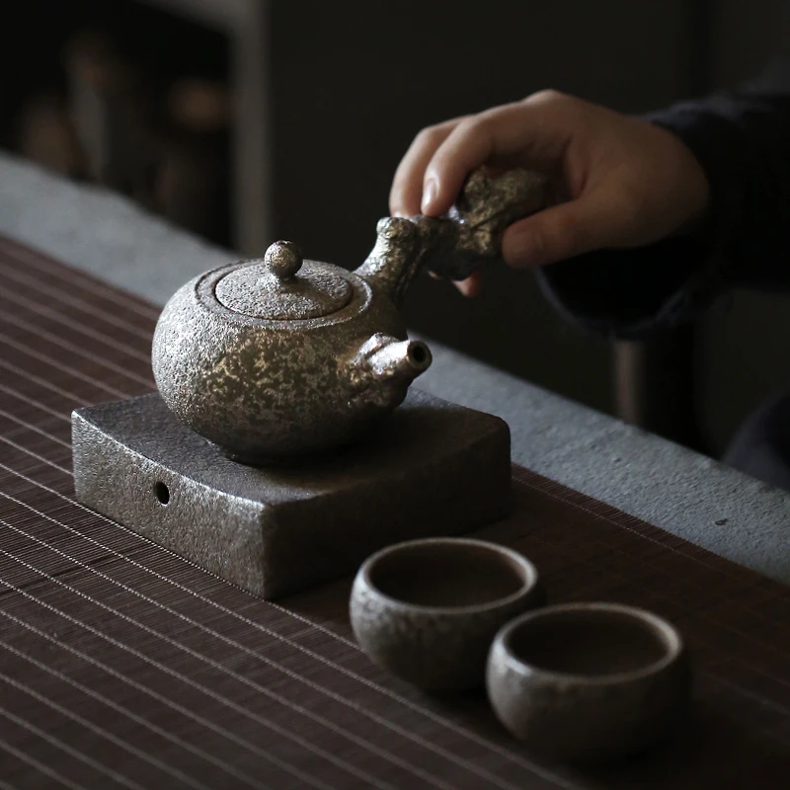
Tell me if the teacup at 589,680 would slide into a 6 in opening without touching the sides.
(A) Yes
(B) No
A
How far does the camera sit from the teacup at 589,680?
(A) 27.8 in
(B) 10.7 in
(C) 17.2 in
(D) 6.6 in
A
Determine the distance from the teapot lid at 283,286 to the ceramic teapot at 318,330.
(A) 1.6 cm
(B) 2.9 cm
B
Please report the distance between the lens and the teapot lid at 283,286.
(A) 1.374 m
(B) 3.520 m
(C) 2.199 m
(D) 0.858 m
D
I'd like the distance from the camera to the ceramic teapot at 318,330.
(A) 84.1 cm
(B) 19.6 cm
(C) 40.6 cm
A
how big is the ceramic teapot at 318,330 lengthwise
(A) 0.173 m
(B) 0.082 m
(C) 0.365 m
A
